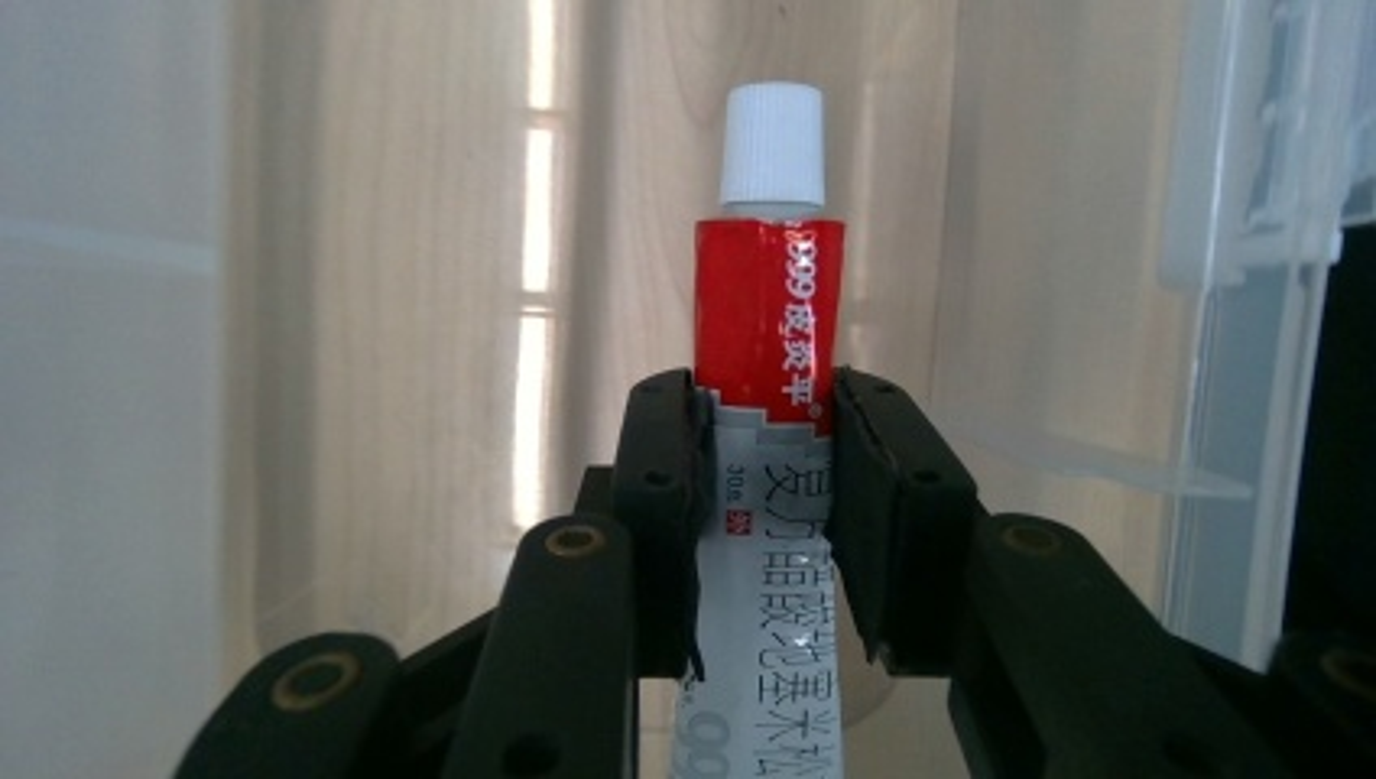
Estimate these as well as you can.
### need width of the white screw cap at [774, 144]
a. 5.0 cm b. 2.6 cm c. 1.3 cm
c. 1.3 cm

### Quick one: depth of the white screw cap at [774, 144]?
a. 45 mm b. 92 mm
b. 92 mm

